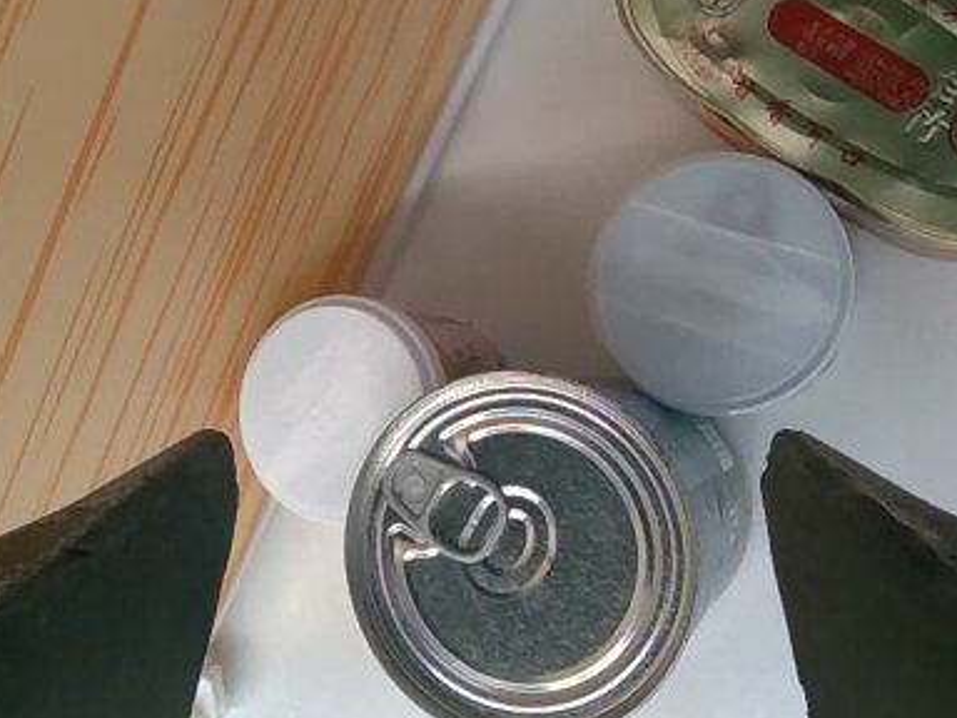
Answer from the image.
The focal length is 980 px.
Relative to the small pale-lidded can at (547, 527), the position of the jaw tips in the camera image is higher.
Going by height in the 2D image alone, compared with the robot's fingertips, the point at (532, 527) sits lower.
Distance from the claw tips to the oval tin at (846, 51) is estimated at 18.2cm.
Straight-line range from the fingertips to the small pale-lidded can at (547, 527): 7.9cm.
